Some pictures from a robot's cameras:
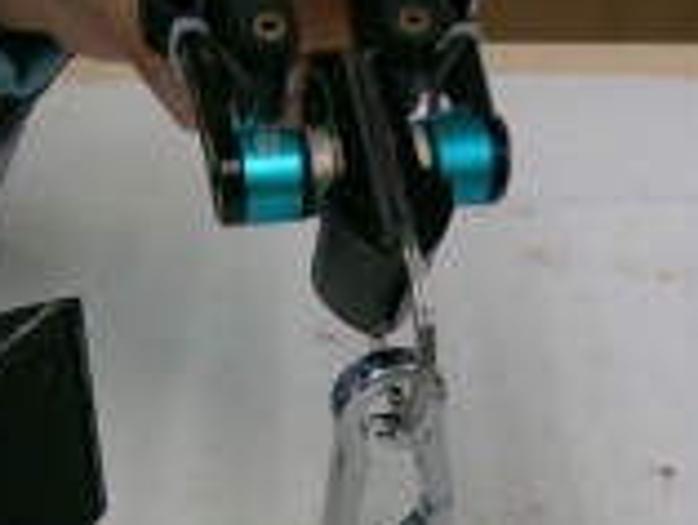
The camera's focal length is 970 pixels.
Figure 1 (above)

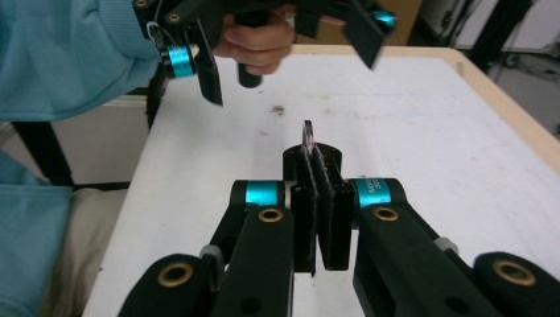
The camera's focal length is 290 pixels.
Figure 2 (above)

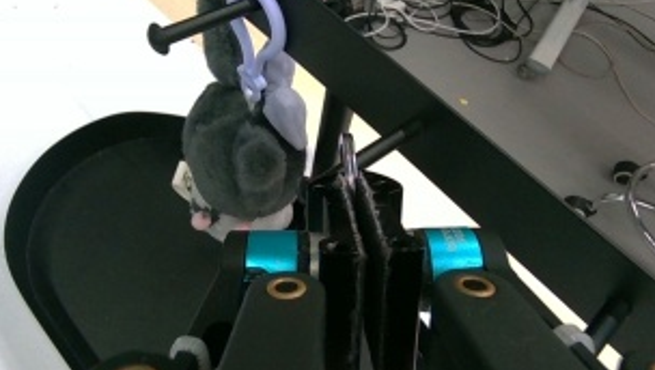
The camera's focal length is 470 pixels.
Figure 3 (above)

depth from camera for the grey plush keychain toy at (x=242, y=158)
17.4cm

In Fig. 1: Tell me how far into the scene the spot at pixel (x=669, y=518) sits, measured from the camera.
30.7cm

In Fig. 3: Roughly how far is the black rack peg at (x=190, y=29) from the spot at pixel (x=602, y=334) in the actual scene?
13.5cm

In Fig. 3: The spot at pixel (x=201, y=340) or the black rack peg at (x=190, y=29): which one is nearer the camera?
the spot at pixel (x=201, y=340)

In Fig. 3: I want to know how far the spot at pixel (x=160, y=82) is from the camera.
35.9cm

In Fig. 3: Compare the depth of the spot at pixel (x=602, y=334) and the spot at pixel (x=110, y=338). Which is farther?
the spot at pixel (x=110, y=338)

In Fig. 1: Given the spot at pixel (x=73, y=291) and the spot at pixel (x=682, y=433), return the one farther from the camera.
the spot at pixel (x=73, y=291)

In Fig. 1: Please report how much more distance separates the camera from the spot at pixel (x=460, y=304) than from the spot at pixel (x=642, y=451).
6.4cm

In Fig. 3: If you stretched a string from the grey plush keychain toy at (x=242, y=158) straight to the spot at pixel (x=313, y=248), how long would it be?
9.4cm

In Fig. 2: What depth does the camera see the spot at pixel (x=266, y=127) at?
38.6cm

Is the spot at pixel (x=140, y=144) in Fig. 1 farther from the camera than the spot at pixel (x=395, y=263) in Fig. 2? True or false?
true

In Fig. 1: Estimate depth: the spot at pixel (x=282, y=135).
15.1cm

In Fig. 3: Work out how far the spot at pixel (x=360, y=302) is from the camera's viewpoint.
8.2cm

